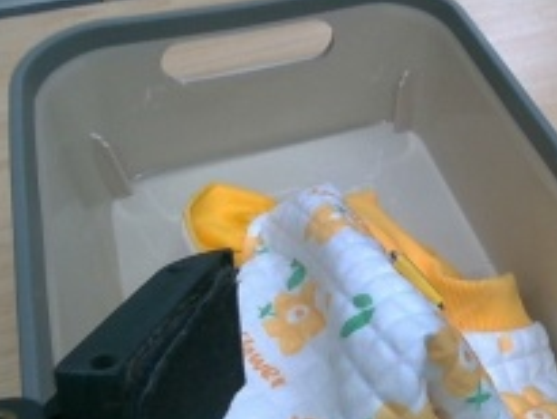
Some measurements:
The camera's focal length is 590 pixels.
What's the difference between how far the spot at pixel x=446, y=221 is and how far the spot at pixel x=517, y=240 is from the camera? 4.9 centimetres
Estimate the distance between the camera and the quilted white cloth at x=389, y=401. 14.9 centimetres
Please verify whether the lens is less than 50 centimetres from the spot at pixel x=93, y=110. yes
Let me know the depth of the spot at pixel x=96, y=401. 6.7 centimetres
